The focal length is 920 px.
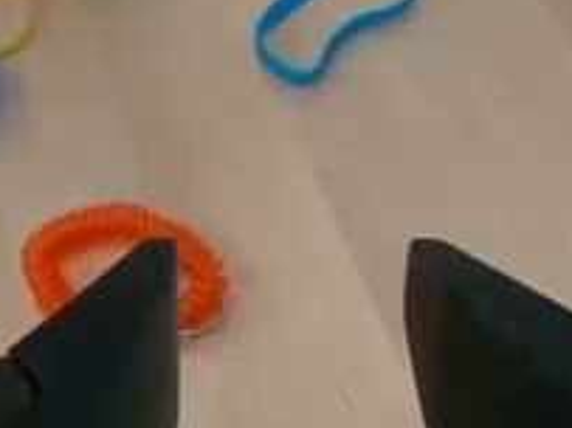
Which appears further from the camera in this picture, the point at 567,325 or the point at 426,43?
the point at 426,43

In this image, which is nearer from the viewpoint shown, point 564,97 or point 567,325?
point 567,325

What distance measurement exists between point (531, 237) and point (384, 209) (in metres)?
0.04

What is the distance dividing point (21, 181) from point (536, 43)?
0.17 m

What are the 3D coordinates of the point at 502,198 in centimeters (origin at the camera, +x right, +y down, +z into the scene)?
(6.2, -0.5, 26.9)

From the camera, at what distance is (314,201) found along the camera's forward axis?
271mm

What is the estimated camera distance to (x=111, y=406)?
6.7 centimetres

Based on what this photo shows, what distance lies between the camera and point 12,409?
6.5 cm

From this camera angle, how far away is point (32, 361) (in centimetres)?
7.3

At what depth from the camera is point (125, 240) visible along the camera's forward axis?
0.878ft

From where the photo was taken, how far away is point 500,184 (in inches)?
10.67

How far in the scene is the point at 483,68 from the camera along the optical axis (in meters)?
0.29

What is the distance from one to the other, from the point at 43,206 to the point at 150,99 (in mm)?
48

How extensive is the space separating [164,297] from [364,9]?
0.736ft

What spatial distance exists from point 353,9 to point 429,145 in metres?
0.05

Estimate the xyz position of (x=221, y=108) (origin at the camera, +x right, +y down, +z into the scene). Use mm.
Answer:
(-21, -33, 284)

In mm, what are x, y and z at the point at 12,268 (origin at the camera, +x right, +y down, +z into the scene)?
(-80, 16, 265)

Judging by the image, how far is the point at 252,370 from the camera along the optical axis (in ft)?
0.82

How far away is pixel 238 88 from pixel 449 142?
67mm

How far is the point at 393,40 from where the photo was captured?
292mm
